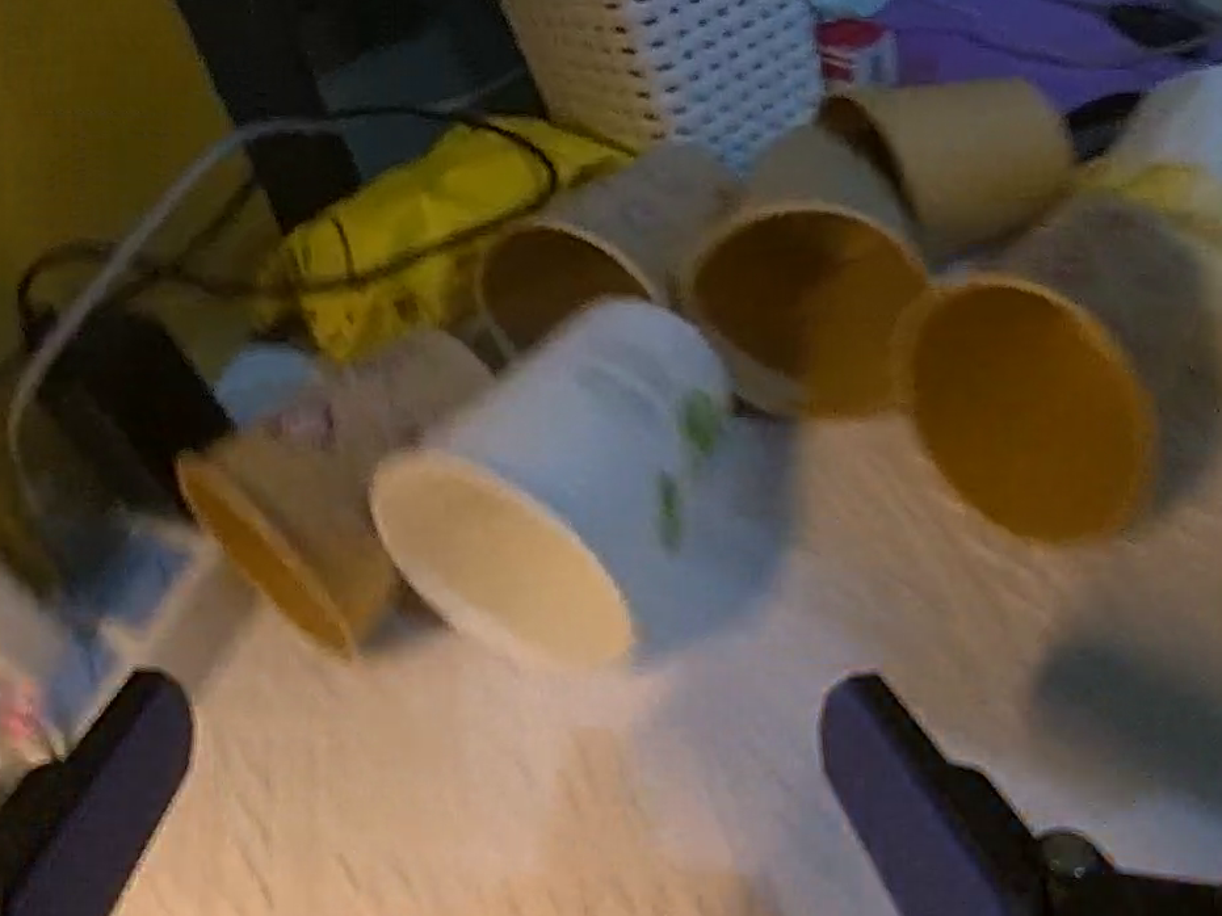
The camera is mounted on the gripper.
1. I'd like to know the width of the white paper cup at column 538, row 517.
around 6.0 centimeters
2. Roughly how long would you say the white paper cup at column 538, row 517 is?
around 9.9 centimeters
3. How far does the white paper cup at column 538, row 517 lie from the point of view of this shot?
around 16.5 centimeters
